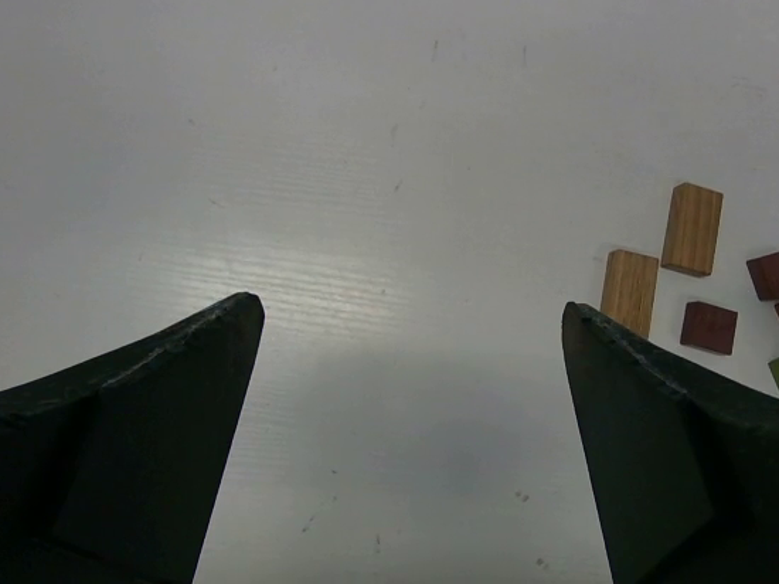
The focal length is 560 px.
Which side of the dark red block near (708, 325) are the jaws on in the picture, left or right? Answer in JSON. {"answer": "left"}
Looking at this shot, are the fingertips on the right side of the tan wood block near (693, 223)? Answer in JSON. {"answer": false}
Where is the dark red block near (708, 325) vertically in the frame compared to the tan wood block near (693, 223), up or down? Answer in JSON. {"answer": "down"}
